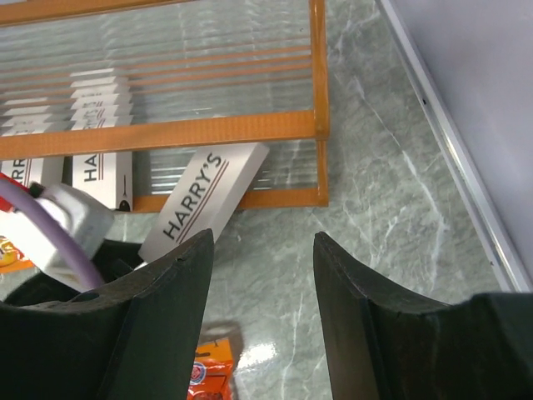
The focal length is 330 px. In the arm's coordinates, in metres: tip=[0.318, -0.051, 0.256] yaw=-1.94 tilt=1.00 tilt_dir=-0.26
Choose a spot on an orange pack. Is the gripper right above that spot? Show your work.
Orange pack: pixel (213, 360)
Spot straight below the gripper: (304, 238)
Offset right in the picture ≈ -0.100 m
Offset up in the picture ≈ -0.136 m
Picture right, in the arm's axes = (cos(yaw), sin(yaw)) = (cos(-1.94), sin(-1.94)) = (-0.361, -0.933)
Picture up, in the arm's axes = (-sin(yaw), cos(yaw)) = (0.933, -0.361)
Move = offset right × picture right + offset up × picture up = -0.100 × (-0.361, -0.933) + (-0.136) × (0.933, -0.361) = (-0.091, 0.142) m
Goal = tip + move = (0.318, -0.051) + (-0.091, 0.142) = (0.227, 0.091) m
Distance to move = √((-0.091)² + 0.142²) = 0.169 m
Lined up (within 0.02 m)? 0.169 ≥ 0.02, so no
